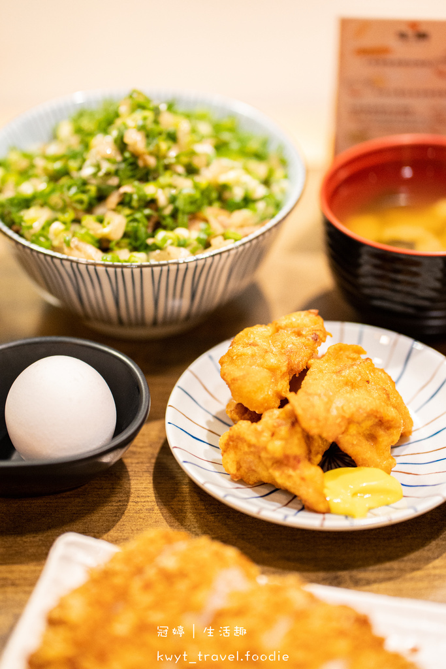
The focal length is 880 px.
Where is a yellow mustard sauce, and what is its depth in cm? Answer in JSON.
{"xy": [360, 490], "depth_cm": 38.1}
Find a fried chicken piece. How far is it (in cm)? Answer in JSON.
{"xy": [353, 406], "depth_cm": 38.7}
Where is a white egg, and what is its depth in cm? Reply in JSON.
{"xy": [59, 409], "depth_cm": 38.5}
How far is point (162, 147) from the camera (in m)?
0.49
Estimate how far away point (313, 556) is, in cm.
37.6
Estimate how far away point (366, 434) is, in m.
0.40
